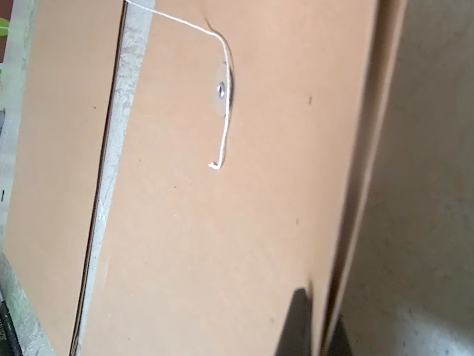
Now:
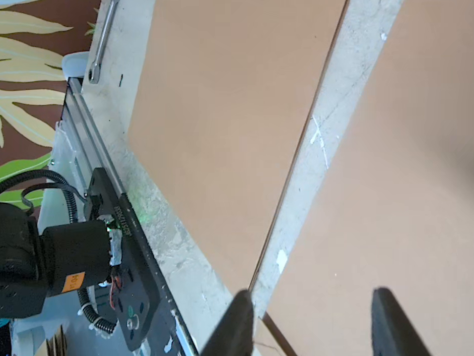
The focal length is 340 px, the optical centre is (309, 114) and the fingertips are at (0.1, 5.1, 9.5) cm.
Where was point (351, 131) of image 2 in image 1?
[114, 202]
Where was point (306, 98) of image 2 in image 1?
[95, 185]
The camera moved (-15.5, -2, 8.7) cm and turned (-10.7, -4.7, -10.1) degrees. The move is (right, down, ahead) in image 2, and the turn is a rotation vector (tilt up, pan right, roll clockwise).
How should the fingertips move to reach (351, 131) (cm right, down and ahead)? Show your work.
Match in image 1: (114, 202)
Lens distortion: small
With the camera's turn undone = (114, 202) rotated by (10.7, 4.7, 10.1) degrees = (147, 104)
Disparity in x = 147 - 351 = -204 px
Pixels from centre = 147 - 309 = -162 px
Depth = (focal length × move right - pixels from centre × move ahead) / disparity = (340 × (-15.5) - (-162) × 8.7) / (-204) = (-5270 - (-1409.4)) / (-204) = -3860.6 / (-204) = 18.9 cm
Right of the camera = (x - centre x) × depth / focal length = (351 - 309) × 18.9 / 340 = 2.3 cm
Down from the camera = (y - centre y) × depth / focal length = (131 - 114) × 18.9 / 340 = 0.9 cm
From the fingertips = (right, down, depth) - fingertips = (2.3, 0.9, 18.9) - (0.1, 5.1, 9.5) = (2.2, -4.2, 9.4) cm
Would the fingertips close on that exact spot? no
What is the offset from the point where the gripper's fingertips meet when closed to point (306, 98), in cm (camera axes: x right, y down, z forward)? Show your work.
Match in image 1: (95, 185)
Lens distortion: small
With the camera's turn undone = (95, 185) rotated by (10.7, 4.7, 10.1) degrees = (131, 85)
Disparity in x = 131 - 306 = -175 px
Pixels from centre = 131 - 309 = -178 px
Depth = (focal length × move right - pixels from centre × move ahead) / disparity = (340 × (-15.5) - (-178) × 8.7) / (-175) = (-5270 - (-1548.6)) / (-175) = -3721.4 / (-175) = 21.3 cm
Right of the camera = (x - centre x) × depth / focal length = (306 - 309) × 21.3 / 340 = -0.2 cm
Down from the camera = (y - centre y) × depth / focal length = (98 - 114) × 21.3 / 340 = -1.0 cm
From the fingertips = (right, down, depth) - fingertips = (-0.2, -1.0, 21.3) - (0.1, 5.1, 9.5) = (-0.3, -6.1, 11.8) cm
Would the fingertips close on that exact spot? no
